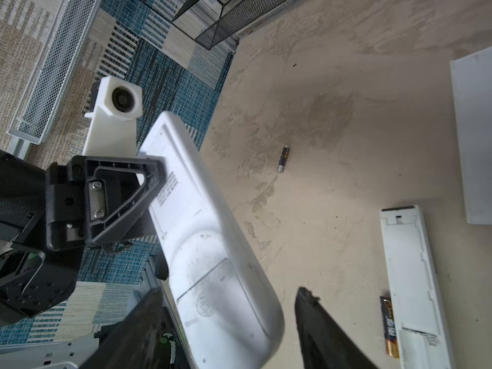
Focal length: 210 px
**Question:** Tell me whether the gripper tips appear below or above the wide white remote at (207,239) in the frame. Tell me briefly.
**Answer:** The gripper tips appear below the wide white remote at (207,239) in the frame.

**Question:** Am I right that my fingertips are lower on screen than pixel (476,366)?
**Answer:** No.

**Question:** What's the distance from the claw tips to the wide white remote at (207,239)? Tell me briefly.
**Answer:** Measured from the fingertips, the wide white remote at (207,239) is 2.8cm away.

